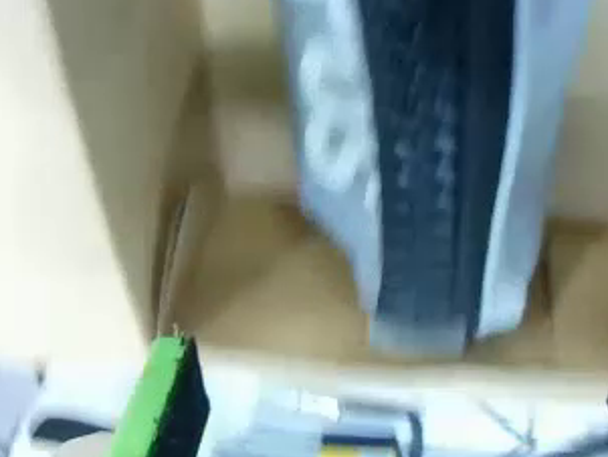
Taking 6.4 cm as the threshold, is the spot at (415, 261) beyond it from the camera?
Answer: Yes
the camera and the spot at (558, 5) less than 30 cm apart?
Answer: Yes
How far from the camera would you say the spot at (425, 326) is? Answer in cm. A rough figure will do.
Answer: 18
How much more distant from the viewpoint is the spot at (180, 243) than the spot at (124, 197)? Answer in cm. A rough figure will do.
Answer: 4
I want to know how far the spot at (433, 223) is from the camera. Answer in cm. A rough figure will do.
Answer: 15
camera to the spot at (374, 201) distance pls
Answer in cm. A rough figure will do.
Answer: 15
